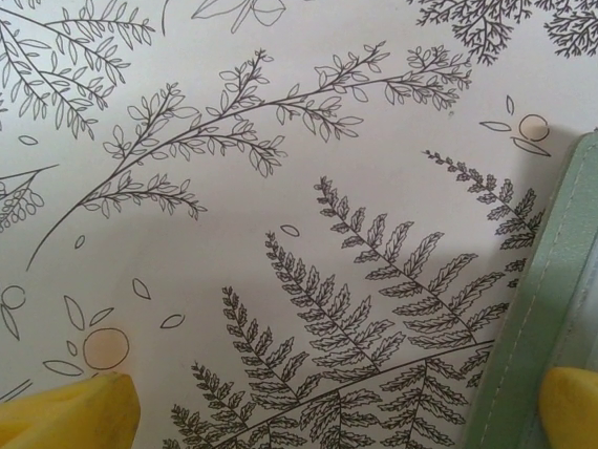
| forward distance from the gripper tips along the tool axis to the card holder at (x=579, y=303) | 0.9 centimeters. |
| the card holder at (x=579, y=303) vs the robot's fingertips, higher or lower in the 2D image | Higher. |
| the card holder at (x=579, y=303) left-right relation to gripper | Right. |
